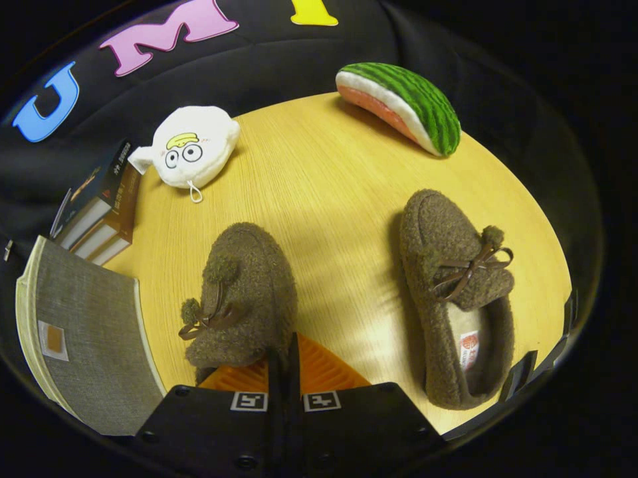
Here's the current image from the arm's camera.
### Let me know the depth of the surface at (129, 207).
In camera coordinates, the surface at (129, 207) has a depth of 0.30 metres.

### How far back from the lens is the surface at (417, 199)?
The depth of the surface at (417, 199) is 0.19 metres.

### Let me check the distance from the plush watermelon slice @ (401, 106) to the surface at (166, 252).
As the crow flies, the plush watermelon slice @ (401, 106) to the surface at (166, 252) is 0.43 metres.

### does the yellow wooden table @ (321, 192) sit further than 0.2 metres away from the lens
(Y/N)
Y

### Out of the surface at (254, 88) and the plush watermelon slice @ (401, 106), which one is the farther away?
Comparing how far the surface at (254, 88) and the plush watermelon slice @ (401, 106) are from the camera, the farther is the surface at (254, 88).

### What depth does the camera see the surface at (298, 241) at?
The estimated depth of the surface at (298, 241) from the camera is 0.25 metres.

